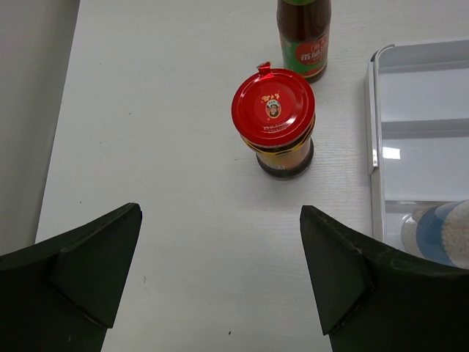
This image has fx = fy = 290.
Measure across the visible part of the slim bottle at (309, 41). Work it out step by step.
Actual size ~ 5.0 cm
Opposite edges: (281, 41), (328, 41)
Size in pixels = 328 - 281 = 47 px
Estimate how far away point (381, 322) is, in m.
0.068
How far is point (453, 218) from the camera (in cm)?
19.7
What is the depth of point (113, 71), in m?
0.455
